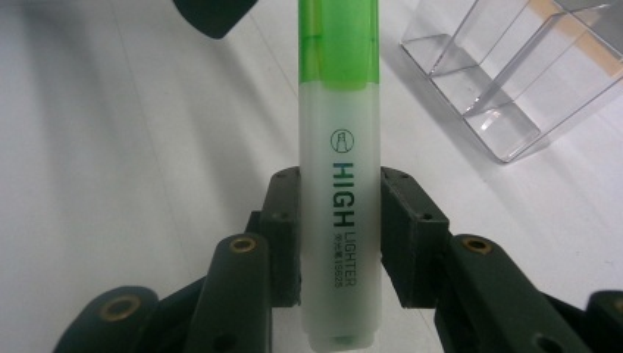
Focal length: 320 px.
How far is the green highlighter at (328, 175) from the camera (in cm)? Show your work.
True size ≈ 2.0 cm
Endpoints: (301, 175), (379, 175)
Size in the image = 379 - 301 = 78 px
Depth = focal length × true size / size in the image = 320 × 2.0 / 78 = 8.2 cm
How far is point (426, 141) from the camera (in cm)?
21.0
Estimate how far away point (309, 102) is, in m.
0.079
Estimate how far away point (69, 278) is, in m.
0.133
